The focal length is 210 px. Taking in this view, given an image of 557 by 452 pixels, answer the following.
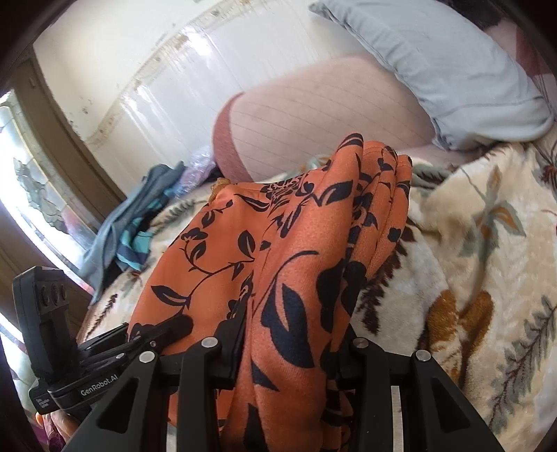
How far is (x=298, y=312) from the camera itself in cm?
6.6

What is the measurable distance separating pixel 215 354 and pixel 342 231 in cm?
6.9

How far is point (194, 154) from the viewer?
0.678 metres

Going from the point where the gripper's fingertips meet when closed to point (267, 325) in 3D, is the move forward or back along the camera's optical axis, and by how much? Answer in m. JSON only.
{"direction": "back", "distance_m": 0.060}

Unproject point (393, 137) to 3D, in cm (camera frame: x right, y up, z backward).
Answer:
(23.4, 22.7, -36.4)

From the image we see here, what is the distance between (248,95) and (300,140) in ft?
0.703

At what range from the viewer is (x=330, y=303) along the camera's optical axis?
0.071 metres

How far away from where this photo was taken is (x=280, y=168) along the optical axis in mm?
480

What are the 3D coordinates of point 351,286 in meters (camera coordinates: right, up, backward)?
(0.028, -0.017, -0.082)

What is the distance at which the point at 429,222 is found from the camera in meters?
0.201

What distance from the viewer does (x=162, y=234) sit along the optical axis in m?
0.520

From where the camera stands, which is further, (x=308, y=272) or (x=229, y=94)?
(x=229, y=94)

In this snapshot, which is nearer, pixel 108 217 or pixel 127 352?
pixel 127 352

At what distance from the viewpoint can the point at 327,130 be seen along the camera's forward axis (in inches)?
15.63

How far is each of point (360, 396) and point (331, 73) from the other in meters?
0.530

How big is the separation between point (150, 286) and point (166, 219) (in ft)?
1.401

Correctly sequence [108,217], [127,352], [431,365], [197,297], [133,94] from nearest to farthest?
1. [431,365]
2. [127,352]
3. [197,297]
4. [108,217]
5. [133,94]

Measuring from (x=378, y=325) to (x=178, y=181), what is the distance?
70.6cm

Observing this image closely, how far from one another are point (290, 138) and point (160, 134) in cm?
73.3

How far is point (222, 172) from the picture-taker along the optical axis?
54.7cm

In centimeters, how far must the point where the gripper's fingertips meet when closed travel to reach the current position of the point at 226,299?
5.9

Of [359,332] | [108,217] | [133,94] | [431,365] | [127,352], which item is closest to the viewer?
[431,365]

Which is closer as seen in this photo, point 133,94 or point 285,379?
point 285,379

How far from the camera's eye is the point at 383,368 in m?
0.062

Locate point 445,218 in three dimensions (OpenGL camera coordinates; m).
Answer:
(0.178, 0.029, -0.182)

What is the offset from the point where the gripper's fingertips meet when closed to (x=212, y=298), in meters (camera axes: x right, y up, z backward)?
(-0.059, -0.008, -0.037)

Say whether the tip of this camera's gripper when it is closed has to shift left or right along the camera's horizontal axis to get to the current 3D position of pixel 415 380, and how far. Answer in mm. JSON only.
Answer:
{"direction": "right", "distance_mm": 48}
